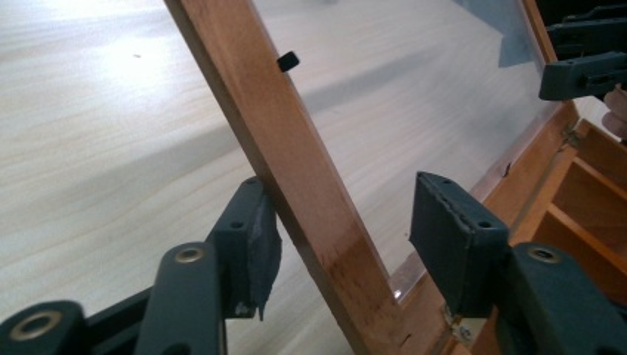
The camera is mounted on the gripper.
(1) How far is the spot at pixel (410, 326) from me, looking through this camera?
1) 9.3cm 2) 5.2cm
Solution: 1) 9.3cm
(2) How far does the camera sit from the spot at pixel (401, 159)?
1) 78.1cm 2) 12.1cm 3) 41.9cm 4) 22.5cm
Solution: 4) 22.5cm
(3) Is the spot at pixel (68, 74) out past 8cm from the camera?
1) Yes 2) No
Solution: 1) Yes
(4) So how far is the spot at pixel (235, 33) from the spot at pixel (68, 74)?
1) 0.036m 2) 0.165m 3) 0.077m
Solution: 2) 0.165m
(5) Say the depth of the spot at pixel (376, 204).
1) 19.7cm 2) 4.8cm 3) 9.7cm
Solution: 1) 19.7cm
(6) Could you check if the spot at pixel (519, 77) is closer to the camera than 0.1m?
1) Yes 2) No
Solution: 2) No
